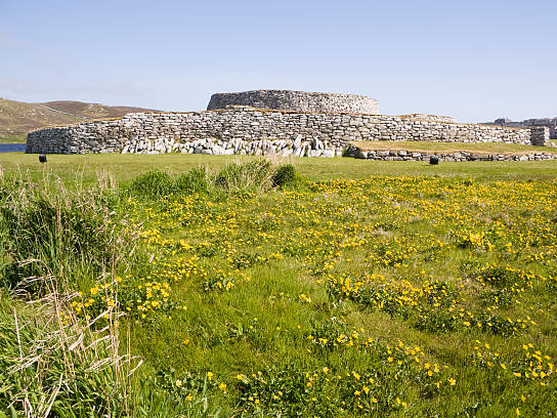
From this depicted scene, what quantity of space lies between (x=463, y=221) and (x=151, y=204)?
9.39 meters

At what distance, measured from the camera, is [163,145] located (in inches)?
1162

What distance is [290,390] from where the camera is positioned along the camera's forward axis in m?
3.37

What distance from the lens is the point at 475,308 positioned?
522 cm

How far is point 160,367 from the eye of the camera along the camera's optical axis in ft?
12.1

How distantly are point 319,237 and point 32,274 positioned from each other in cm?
565

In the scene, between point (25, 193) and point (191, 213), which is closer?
point (25, 193)

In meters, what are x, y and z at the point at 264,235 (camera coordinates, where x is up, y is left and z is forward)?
(-0.62, 0.33, 7.78)

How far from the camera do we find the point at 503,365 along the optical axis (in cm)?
383

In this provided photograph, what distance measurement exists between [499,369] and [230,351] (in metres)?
3.25

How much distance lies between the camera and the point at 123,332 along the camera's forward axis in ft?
13.8

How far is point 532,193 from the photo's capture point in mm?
12445

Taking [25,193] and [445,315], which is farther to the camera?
[25,193]

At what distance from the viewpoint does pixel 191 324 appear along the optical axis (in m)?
4.47

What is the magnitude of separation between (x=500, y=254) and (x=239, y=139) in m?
26.4

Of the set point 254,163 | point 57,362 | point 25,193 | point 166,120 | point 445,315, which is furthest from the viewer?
point 166,120

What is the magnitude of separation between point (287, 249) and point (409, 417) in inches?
171

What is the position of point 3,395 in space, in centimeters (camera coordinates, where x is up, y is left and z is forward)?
(-136, 200, 238)

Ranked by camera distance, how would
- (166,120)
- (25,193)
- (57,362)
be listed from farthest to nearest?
(166,120) → (25,193) → (57,362)

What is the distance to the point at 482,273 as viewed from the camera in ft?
20.6

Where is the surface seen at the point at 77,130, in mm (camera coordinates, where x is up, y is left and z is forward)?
(7450, 19128, 31060)

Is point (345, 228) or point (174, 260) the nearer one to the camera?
point (174, 260)

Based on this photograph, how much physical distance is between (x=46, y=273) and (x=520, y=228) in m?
10.8
